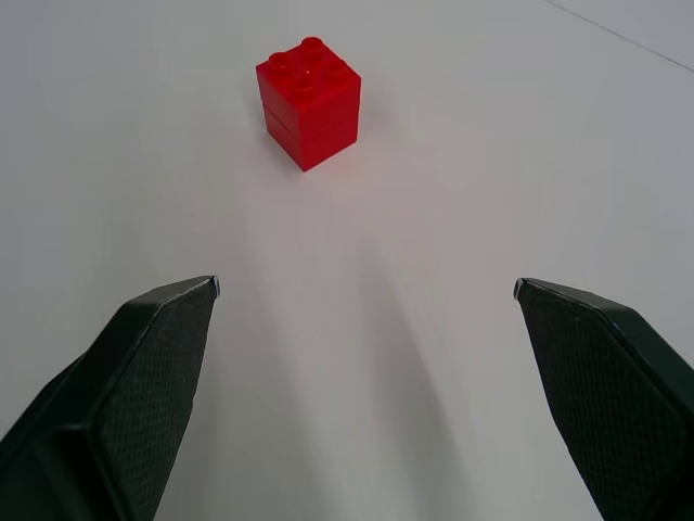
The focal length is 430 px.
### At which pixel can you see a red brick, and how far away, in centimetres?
(309, 100), 17 centimeters

